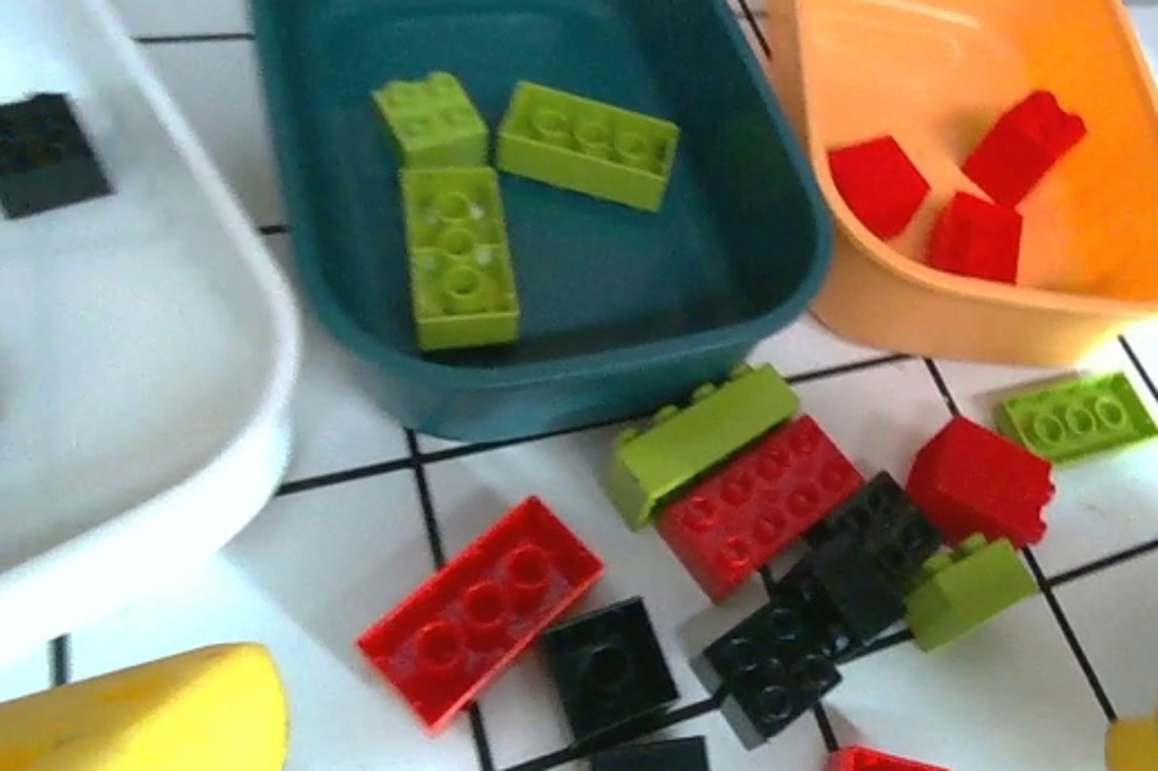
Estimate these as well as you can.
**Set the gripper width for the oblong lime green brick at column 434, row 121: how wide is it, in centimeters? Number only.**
3.1

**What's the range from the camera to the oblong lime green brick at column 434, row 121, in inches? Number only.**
12.8

